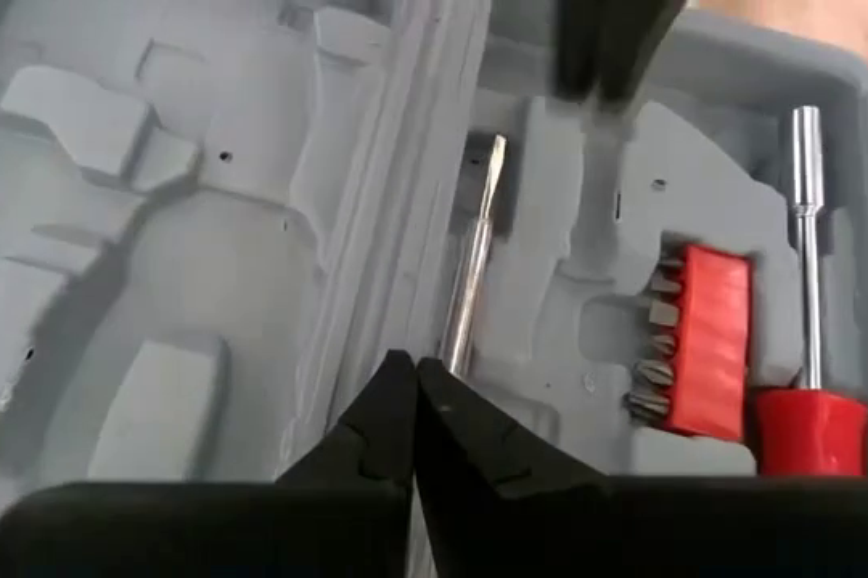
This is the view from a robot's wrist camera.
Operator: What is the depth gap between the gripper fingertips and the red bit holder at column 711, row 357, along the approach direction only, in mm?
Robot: Approximately 27 mm.
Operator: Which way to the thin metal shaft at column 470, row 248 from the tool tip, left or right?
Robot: For the thin metal shaft at column 470, row 248, it's right.
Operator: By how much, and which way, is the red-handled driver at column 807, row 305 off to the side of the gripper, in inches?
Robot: Something like 4.4 in to the right.
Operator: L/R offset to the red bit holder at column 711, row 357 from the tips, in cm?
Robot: 8.1 cm to the right or so.
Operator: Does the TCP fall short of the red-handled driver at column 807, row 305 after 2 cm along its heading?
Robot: yes
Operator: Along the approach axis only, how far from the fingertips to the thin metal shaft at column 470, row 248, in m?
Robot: Estimated 0.034 m.
